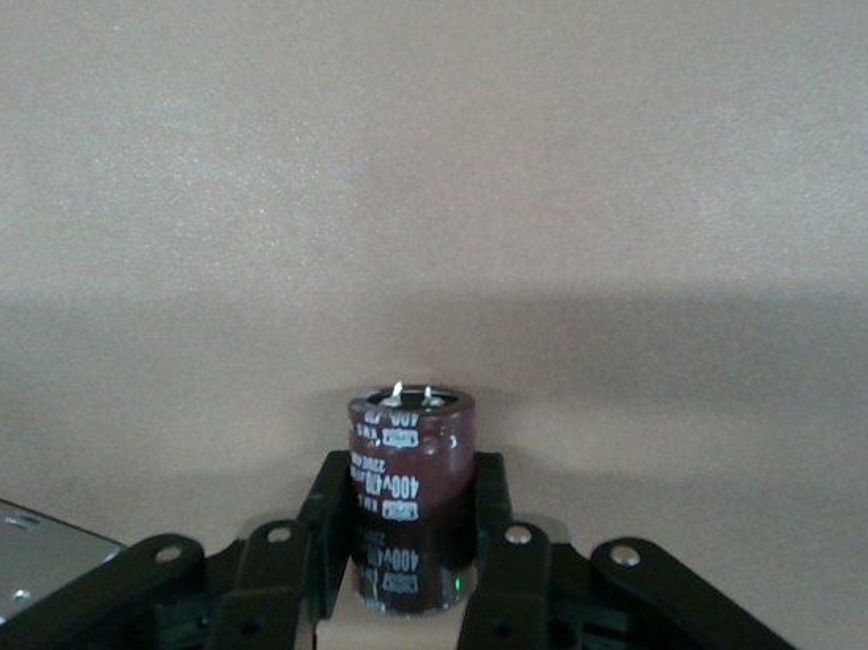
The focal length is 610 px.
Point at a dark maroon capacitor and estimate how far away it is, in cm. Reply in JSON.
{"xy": [412, 433], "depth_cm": 13.1}
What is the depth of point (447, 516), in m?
0.135
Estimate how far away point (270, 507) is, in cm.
16.9
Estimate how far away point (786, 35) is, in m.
0.166
